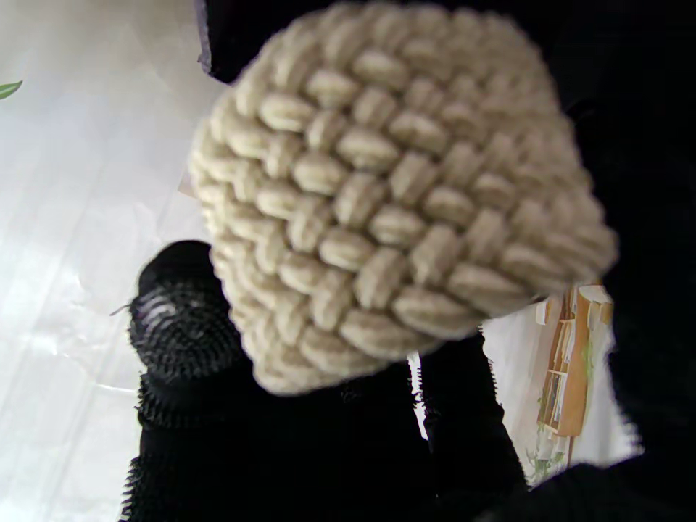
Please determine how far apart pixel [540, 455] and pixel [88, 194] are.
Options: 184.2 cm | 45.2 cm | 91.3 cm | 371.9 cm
91.3 cm
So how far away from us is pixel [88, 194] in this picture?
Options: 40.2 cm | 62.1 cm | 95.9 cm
40.2 cm
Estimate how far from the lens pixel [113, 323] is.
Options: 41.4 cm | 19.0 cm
41.4 cm
